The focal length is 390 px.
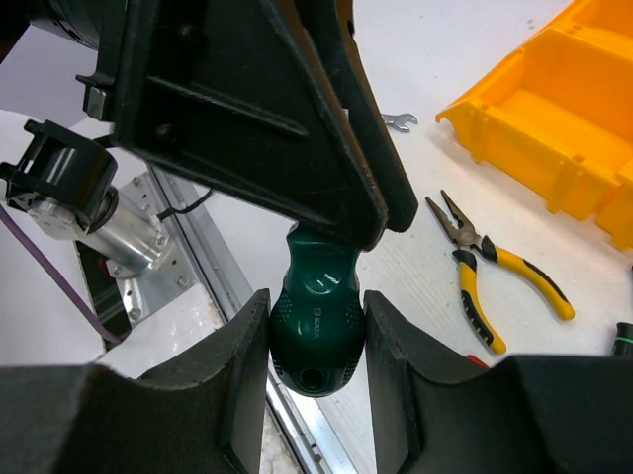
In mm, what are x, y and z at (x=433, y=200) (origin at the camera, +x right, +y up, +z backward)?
(114, 39, -394)

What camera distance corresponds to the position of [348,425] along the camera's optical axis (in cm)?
31.8

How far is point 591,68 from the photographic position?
13.60 inches

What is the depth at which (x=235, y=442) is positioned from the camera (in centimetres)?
8.1

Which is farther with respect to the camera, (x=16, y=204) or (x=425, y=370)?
(x=16, y=204)

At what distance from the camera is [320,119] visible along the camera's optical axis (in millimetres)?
106

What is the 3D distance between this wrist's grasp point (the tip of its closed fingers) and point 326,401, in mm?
216

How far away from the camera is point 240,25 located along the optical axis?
10.7 centimetres

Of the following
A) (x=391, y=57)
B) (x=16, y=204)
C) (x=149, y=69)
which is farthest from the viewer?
(x=391, y=57)

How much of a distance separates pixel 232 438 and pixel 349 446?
268mm

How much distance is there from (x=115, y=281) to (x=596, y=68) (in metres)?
0.536

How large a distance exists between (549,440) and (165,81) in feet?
0.391

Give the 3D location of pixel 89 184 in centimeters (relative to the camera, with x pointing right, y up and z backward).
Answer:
(-20.4, 4.9, -33.9)

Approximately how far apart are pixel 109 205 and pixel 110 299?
0.121 meters

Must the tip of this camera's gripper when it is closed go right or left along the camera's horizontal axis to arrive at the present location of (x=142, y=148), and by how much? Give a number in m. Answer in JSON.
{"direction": "left", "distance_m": 0.052}

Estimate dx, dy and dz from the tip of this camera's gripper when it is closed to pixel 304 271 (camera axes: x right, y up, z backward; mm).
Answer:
(-4, 13, 24)

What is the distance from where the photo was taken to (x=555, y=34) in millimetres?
352

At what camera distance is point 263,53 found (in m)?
0.107

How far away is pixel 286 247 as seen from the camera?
1.359 feet

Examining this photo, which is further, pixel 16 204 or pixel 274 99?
pixel 16 204

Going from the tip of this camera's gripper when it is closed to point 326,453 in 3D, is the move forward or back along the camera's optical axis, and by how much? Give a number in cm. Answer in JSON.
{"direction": "forward", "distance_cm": 16.5}

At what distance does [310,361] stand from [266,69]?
89 millimetres

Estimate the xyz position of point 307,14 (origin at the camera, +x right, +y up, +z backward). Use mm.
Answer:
(-5, 83, -142)

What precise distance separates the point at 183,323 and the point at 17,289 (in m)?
0.258

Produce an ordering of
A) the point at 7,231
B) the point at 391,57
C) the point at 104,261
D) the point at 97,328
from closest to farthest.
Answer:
the point at 97,328 < the point at 104,261 < the point at 391,57 < the point at 7,231

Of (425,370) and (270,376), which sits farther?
(270,376)

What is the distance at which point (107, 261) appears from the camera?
45.0 cm
